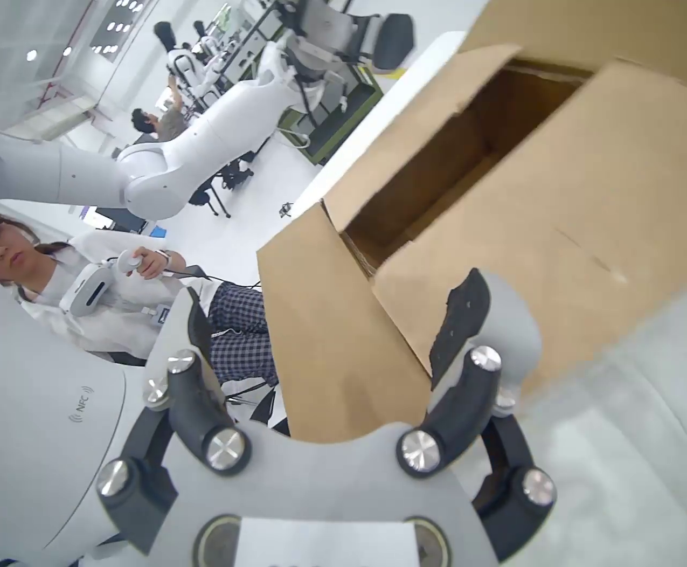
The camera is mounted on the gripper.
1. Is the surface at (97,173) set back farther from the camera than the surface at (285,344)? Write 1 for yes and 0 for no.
1
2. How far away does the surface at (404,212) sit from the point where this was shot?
about 417 millimeters
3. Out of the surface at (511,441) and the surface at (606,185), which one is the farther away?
the surface at (606,185)
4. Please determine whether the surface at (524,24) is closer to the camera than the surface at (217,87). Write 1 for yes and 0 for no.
1
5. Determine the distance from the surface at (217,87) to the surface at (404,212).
about 2977 millimeters
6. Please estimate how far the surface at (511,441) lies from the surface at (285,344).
about 228 millimeters
